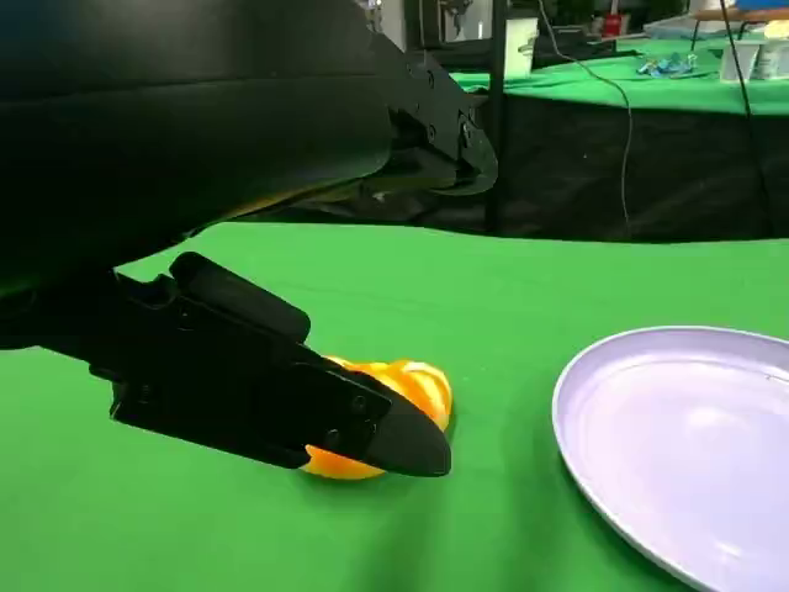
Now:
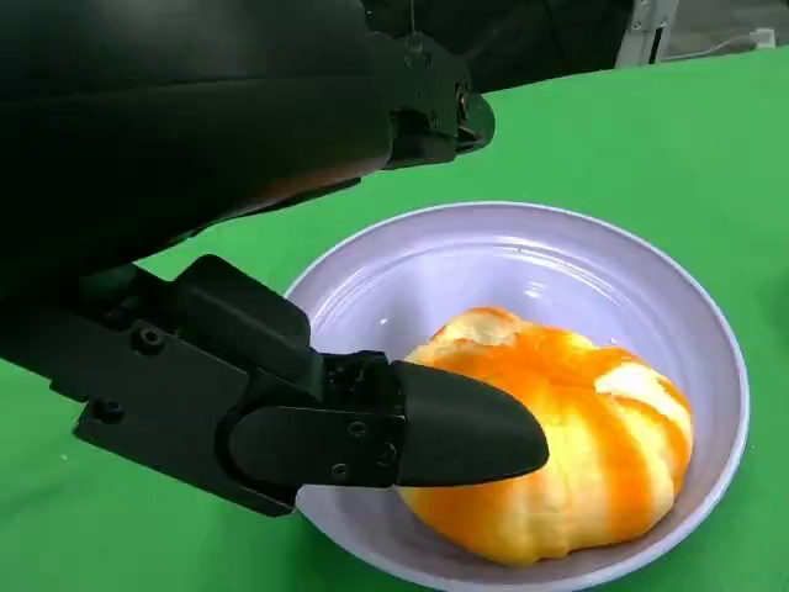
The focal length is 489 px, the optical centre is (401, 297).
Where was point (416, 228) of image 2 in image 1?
[674, 342]
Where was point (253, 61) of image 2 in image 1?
on the gripper
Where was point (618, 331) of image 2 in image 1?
out of view
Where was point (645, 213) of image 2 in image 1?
out of view
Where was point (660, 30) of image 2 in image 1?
out of view
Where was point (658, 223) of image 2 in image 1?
out of view
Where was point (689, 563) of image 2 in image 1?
out of view
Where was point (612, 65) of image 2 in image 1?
out of view
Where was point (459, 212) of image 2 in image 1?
[715, 336]
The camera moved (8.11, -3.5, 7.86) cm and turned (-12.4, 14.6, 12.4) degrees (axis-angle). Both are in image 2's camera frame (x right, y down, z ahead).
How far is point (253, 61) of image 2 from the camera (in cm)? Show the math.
Match in image 1: it moves with the camera, so can't triangulate
Depth ≈ 6.4 cm
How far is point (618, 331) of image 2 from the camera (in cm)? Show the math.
Match in image 1: out of view, so can't triangulate
Depth ≈ 22.5 cm
